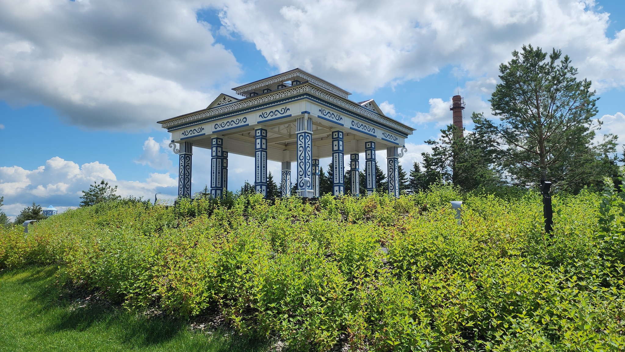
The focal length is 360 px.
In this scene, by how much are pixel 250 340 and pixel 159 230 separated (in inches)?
250

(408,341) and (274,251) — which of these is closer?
(408,341)

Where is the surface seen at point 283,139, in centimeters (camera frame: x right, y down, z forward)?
(-165, -214, 2097)

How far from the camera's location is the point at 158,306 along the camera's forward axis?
5.11m

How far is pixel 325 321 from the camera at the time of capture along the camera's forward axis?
11.3 ft

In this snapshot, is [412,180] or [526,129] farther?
[412,180]

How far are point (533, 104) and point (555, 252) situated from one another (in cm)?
1349

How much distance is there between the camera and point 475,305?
311 cm

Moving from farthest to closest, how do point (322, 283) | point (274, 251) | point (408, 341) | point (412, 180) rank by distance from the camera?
point (412, 180), point (274, 251), point (322, 283), point (408, 341)

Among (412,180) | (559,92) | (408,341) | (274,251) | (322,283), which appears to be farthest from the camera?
(412,180)

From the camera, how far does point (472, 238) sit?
4.55 meters

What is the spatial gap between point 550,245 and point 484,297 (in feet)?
5.41

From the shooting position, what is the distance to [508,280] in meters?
3.15

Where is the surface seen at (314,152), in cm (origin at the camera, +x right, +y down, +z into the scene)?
(12, -144, 2245)

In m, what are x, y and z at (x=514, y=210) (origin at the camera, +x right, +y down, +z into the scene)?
(3.87, 0.66, 6.97)

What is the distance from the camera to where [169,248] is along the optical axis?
17.4 feet

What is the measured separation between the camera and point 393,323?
3033 mm

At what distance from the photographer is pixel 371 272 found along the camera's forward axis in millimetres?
3838

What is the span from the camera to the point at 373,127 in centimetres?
1720

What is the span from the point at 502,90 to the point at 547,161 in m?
3.54

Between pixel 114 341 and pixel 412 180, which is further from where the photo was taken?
pixel 412 180

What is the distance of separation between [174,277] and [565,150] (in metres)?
15.7

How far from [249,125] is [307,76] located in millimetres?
3623
